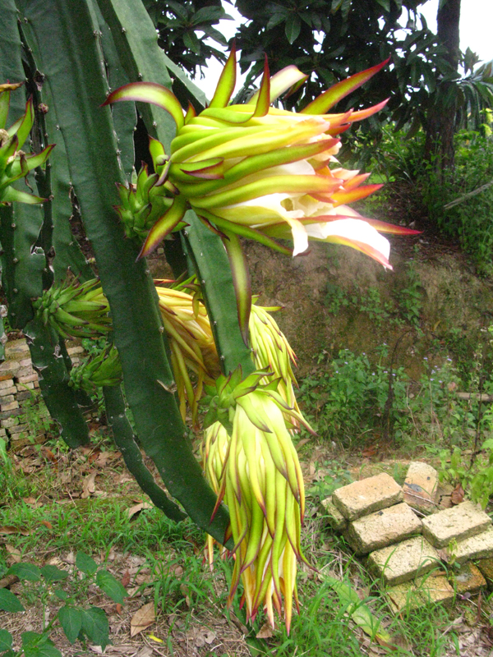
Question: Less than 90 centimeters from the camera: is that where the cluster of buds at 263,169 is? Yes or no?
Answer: yes

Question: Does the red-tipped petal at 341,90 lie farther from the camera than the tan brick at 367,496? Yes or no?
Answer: no

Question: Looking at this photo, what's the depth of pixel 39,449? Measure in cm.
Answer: Roughly 237.6 centimeters from the viewpoint.

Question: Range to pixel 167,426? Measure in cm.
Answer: Roughly 72.7 centimeters.

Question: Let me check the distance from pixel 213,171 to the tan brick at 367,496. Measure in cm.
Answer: About 150.1 centimeters apart.

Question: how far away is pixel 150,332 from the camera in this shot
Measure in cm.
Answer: Approximately 68.6 centimeters.

